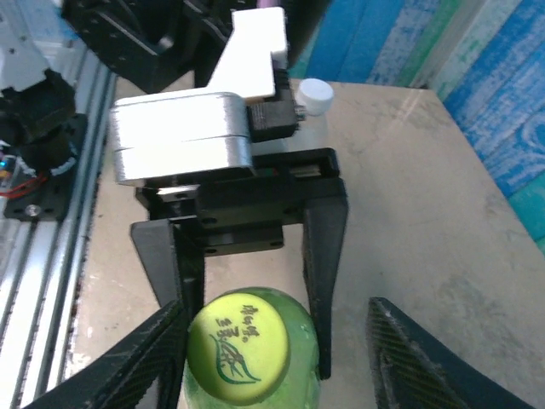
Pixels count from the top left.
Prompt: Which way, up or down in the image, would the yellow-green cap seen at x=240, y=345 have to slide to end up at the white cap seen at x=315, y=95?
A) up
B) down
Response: A

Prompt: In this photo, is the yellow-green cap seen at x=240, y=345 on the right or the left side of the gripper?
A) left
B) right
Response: A

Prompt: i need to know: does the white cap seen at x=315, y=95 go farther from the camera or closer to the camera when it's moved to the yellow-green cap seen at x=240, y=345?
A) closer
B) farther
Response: A

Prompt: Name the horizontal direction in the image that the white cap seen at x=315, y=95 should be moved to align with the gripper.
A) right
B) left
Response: B

